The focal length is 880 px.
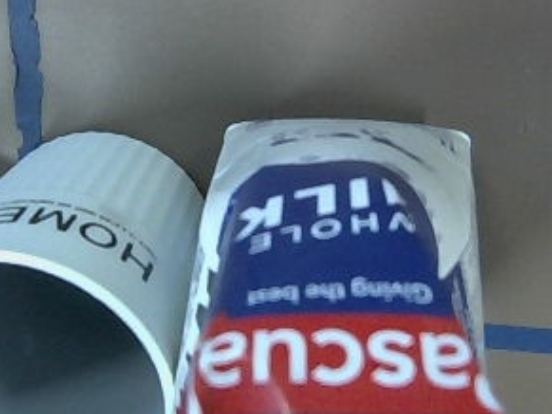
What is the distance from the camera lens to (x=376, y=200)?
188 mm

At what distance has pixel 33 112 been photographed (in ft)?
0.947

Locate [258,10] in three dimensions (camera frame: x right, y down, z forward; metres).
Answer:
(-0.005, -0.060, 0.268)

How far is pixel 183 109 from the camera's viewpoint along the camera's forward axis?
0.283m

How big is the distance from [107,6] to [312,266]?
5.48 inches

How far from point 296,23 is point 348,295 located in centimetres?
12.9

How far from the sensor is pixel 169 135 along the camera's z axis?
0.943ft

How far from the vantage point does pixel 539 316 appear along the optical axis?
0.302 meters

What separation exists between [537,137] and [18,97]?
0.168 m

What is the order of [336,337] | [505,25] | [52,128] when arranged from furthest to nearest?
[52,128] → [505,25] → [336,337]

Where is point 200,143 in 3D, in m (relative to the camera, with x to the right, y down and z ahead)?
(-0.025, -0.021, 0.287)

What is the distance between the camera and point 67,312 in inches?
11.55

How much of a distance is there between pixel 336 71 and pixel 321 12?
0.063 feet

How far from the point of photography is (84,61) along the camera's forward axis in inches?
11.01

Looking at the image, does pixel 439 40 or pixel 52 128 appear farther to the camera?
pixel 52 128

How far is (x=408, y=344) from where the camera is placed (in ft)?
0.503

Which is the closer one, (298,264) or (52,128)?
(298,264)

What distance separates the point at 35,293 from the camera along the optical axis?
0.290 meters

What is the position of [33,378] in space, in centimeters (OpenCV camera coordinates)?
(-7.6, 5.4, 27.4)

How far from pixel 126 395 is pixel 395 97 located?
0.123 meters

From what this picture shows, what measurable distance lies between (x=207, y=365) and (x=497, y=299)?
171 millimetres

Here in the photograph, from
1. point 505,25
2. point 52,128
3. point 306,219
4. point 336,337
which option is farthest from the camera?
point 52,128
